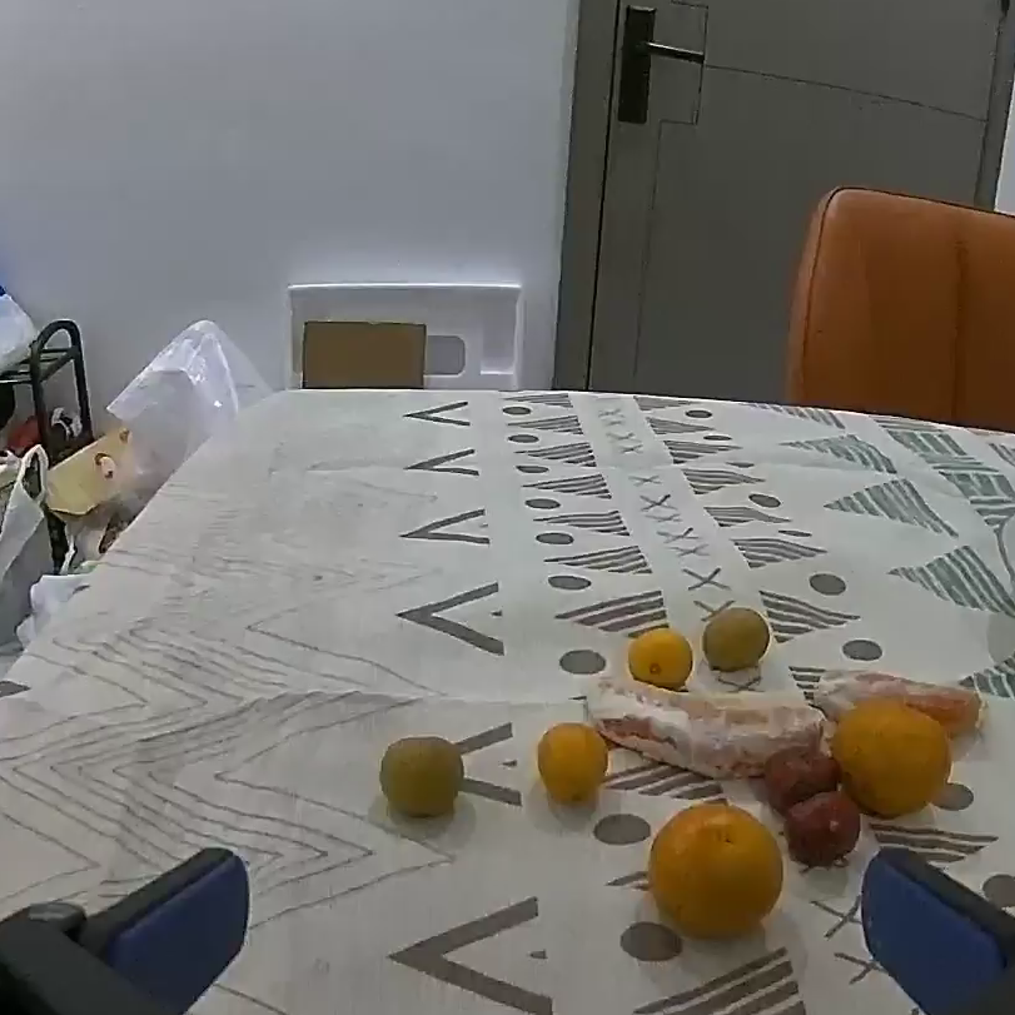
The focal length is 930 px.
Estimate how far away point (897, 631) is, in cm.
40.5
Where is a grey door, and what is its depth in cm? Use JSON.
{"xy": [820, 51], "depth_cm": 147.3}
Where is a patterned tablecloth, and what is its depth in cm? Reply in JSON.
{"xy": [344, 577], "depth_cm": 40.5}
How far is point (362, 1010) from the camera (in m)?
0.226
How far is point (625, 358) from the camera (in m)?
1.800
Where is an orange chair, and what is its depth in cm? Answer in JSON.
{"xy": [970, 327], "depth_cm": 88.4}
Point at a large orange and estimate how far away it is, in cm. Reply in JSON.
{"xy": [716, 871], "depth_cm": 24.6}
